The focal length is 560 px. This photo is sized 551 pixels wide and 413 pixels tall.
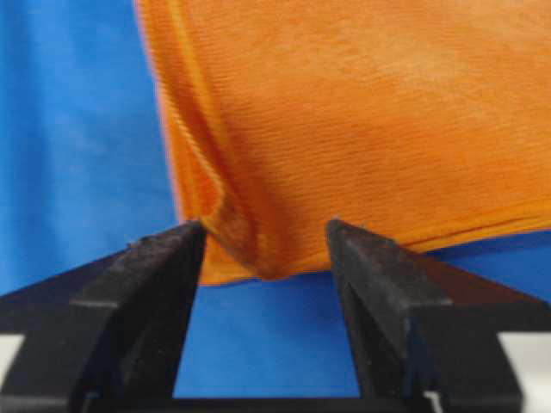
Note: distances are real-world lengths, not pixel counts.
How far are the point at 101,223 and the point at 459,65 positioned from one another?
14.4cm

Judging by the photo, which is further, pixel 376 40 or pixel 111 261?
pixel 376 40

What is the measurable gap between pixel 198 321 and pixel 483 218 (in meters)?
0.11

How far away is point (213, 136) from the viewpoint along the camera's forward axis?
7.93 inches

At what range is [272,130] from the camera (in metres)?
0.20

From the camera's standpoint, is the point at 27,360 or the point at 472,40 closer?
the point at 27,360

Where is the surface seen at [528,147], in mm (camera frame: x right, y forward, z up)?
(88, 191, 23)

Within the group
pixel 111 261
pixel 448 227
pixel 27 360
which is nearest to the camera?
pixel 27 360

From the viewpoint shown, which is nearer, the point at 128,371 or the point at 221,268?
the point at 128,371

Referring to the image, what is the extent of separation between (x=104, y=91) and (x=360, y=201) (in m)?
0.11

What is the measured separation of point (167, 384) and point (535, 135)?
14.7cm

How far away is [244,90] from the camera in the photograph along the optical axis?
0.21 metres

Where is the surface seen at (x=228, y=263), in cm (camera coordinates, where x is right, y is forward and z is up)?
(-1.5, 19.6, -1.7)

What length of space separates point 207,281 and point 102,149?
0.217ft

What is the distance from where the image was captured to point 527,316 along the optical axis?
0.272 ft

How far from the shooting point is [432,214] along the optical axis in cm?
19.3

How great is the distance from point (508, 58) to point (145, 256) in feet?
0.50

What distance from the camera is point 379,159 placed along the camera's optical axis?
7.72 inches

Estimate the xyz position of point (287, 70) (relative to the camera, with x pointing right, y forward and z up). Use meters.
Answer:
(0.006, 0.207, 0.053)

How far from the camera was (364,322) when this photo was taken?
0.13 m

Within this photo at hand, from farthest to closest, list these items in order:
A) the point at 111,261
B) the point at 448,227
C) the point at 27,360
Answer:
the point at 448,227, the point at 111,261, the point at 27,360

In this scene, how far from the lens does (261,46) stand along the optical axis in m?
0.21

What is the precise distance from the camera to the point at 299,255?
19.5cm
